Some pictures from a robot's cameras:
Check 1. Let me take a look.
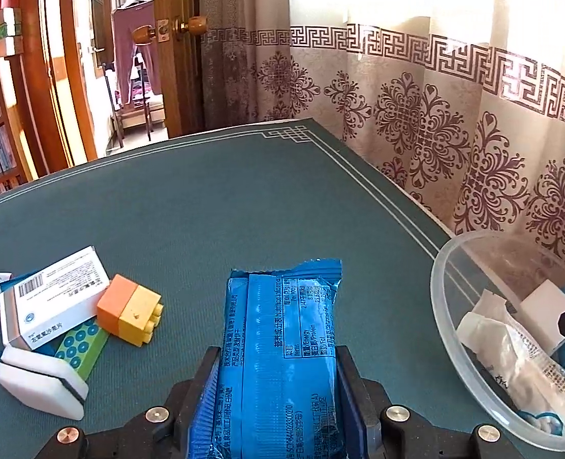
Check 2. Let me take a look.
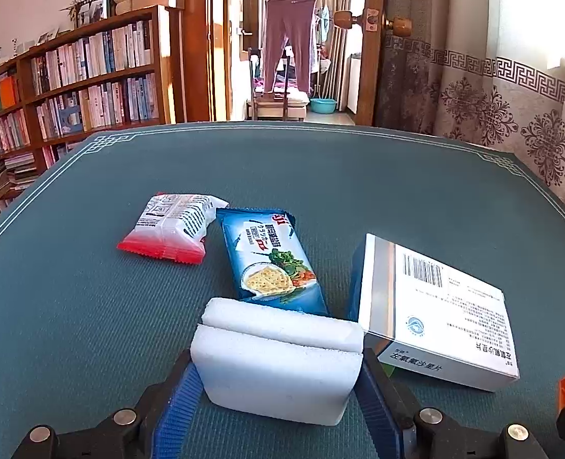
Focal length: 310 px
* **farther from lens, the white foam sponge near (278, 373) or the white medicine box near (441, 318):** the white medicine box
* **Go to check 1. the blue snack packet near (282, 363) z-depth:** 10.1 cm
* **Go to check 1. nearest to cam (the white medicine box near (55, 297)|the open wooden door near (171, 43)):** the white medicine box
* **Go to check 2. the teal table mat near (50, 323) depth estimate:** 15.8 cm
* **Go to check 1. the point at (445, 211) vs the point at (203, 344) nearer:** the point at (203, 344)
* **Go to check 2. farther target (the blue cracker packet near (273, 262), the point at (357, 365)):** the blue cracker packet near (273, 262)
